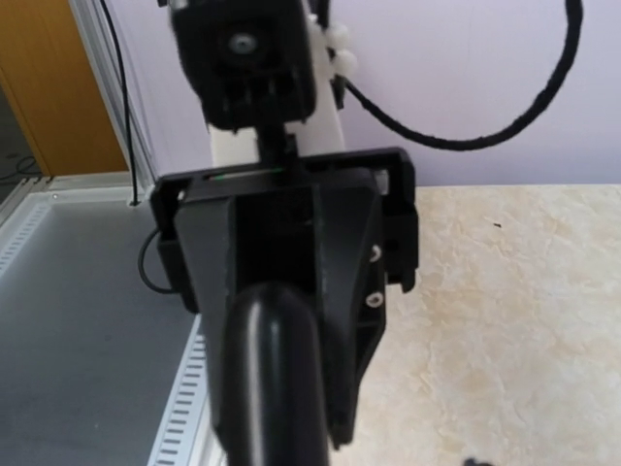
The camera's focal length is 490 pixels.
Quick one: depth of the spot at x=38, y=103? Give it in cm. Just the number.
133.9
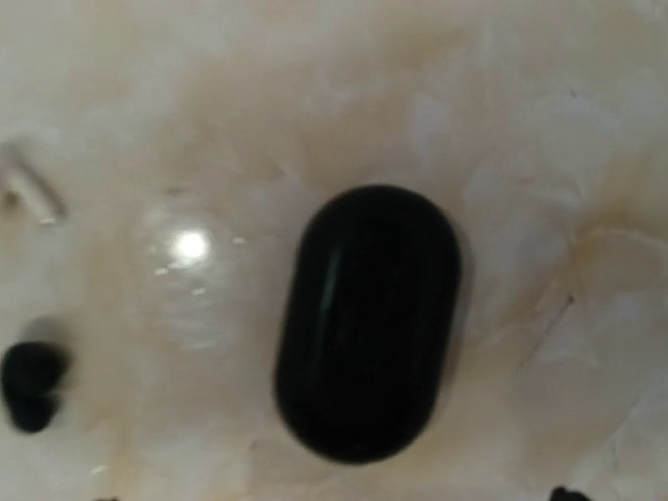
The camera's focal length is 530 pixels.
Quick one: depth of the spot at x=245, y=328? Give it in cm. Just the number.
14.0
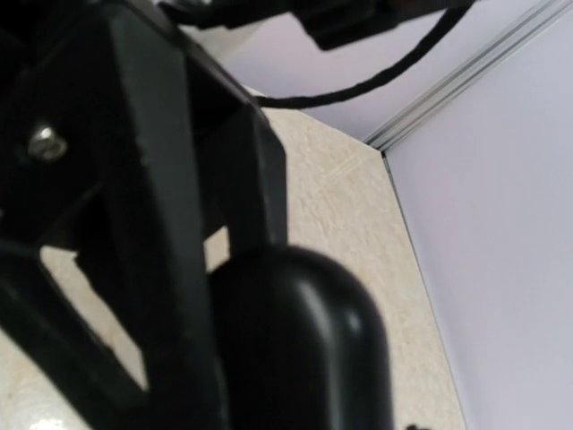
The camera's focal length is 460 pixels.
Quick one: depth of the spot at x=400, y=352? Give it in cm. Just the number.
60.0
